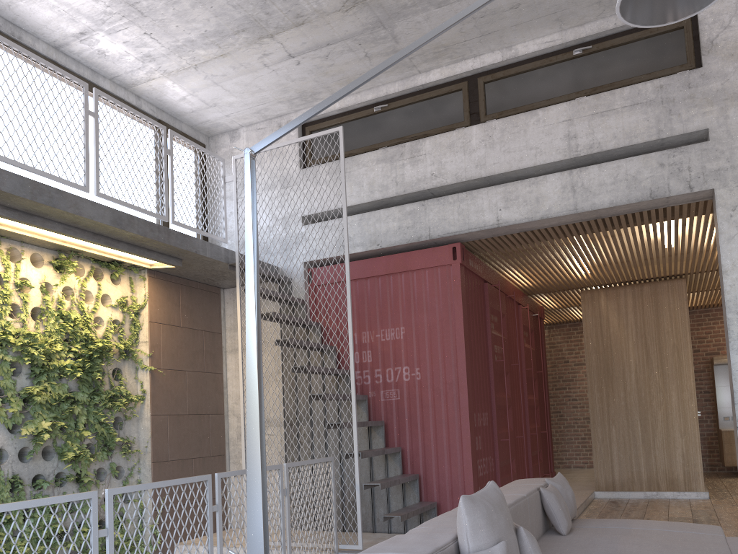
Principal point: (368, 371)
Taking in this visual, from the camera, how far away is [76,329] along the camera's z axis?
20.1 ft

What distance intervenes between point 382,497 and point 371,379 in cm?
133

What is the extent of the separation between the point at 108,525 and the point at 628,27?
633 cm

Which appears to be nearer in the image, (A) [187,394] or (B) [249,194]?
(B) [249,194]

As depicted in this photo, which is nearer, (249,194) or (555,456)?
(249,194)

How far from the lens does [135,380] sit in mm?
6799

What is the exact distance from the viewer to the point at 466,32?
6275 mm

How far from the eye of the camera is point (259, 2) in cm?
569

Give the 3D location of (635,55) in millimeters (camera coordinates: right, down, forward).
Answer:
(2577, -3060, 6117)

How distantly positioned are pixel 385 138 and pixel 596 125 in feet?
7.64

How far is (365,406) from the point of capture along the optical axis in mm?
7092

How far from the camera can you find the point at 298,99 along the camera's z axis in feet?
24.3

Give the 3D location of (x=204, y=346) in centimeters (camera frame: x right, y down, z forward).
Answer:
(-197, -31, 758)

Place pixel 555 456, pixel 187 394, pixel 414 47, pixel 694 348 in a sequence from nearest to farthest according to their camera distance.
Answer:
pixel 414 47
pixel 187 394
pixel 694 348
pixel 555 456

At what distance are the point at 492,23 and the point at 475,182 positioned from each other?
149 centimetres

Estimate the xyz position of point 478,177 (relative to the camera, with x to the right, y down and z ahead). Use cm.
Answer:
(115, -205, 664)

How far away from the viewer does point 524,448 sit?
8.27m

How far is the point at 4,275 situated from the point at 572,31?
19.2ft

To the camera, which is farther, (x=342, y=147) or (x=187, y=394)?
(x=187, y=394)

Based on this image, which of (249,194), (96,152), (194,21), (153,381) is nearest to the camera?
(249,194)

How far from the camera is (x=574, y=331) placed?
13.7 metres

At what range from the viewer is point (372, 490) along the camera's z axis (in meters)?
6.98

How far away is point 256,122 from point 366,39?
84.5 inches
